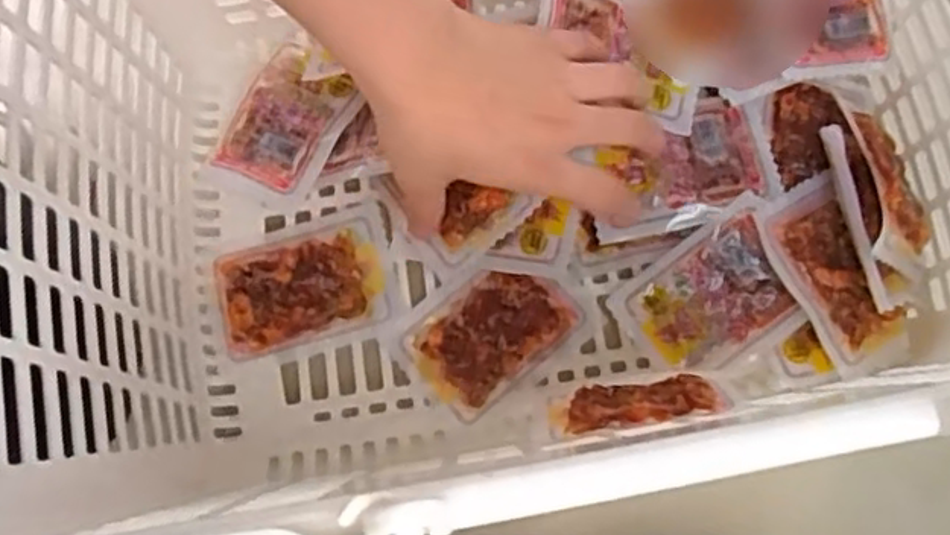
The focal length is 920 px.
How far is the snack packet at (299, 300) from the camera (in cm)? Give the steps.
Opposite edges: (218, 311), (383, 268)
Physical size ≈ 8.5 cm
Size in the image = √((383 - 218)² + (311 - 268)²) = 171 px
Depth = focal length · physical size / size in the image = 920 · 8.5 / 171 = 45.7 cm
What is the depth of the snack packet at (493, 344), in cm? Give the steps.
Opposite edges: (428, 391), (558, 281)
Physical size ≈ 8.4 cm
Size in the image = √((558 - 428)² + (391 - 281)²) = 170 px
Depth = focal length · physical size / size in the image = 920 · 8.4 / 170 = 45.5 cm
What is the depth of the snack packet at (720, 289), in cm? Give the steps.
Opposite edges: (633, 336), (765, 246)
Physical size ≈ 7.9 cm
Size in the image = √((765 - 633)² + (336 - 246)²) = 160 px
Depth = focal length · physical size / size in the image = 920 · 7.9 / 160 = 45.4 cm
